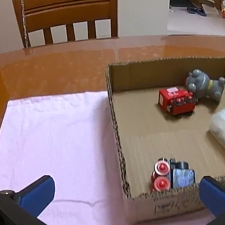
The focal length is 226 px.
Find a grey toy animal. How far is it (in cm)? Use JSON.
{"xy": [205, 84], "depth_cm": 36.4}
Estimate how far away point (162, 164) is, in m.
0.264
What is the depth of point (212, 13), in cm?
309.5
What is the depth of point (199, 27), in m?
2.620
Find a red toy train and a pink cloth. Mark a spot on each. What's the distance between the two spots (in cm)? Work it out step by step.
Red toy train: pixel (177, 101), depth ≈ 34.6 cm
Pink cloth: pixel (57, 133), depth ≈ 35.4 cm
Difference across the image ≈ 19.7 cm
Depth difference = 35.4 - 34.6 = 0.8 cm
Total distance = √(difference across the image² + depth difference²) = √(19.7² + 0.8²) = 19.7 cm
